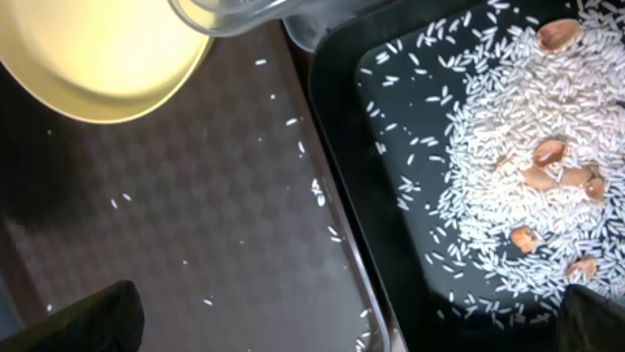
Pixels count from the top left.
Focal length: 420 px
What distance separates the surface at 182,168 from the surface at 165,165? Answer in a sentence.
The distance of the surface at 182,168 from the surface at 165,165 is about 13 mm.
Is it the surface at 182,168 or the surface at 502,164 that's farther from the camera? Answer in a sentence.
Depth comparison of the surface at 182,168 and the surface at 502,164: the farther is the surface at 182,168.
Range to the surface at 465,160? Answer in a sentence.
The distance from the camera to the surface at 465,160 is 208 mm.
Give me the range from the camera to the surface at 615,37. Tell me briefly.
The surface at 615,37 sits 170 mm from the camera.
